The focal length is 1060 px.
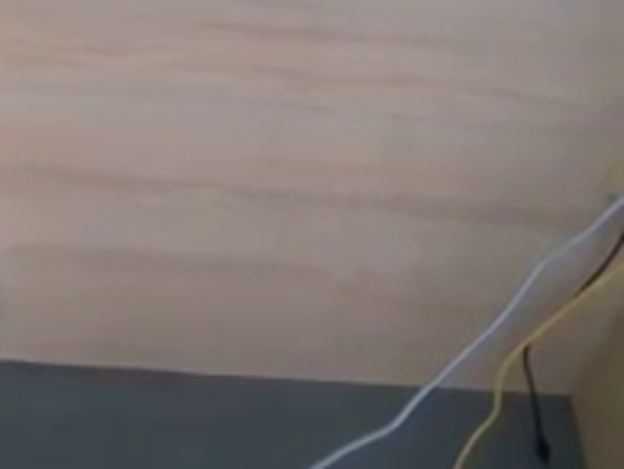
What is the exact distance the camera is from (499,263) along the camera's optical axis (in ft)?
3.578

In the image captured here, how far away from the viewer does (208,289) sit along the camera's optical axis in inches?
42.02

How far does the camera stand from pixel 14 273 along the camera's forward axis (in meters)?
1.008

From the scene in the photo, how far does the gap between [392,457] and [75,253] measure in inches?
16.32

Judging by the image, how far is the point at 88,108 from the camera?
859mm

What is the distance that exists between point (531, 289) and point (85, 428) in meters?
0.485

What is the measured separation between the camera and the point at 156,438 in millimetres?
1123

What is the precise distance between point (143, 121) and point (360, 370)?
17.82 inches

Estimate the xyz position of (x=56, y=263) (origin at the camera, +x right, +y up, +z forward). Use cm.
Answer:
(-25.0, -3.0, 100.7)

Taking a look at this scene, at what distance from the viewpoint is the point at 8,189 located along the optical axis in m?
0.919

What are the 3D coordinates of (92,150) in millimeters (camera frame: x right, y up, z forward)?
(-192, 70, 899)

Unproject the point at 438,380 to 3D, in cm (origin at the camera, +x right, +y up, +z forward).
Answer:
(13.4, -16.5, 122.7)

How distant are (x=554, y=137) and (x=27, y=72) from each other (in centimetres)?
45.7

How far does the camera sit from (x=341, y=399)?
46.94 inches

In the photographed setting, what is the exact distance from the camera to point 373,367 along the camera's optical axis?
1.205 m

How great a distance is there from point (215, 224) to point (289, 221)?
2.75 inches

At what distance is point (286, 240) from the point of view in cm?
102.4

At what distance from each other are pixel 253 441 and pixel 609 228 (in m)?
0.422
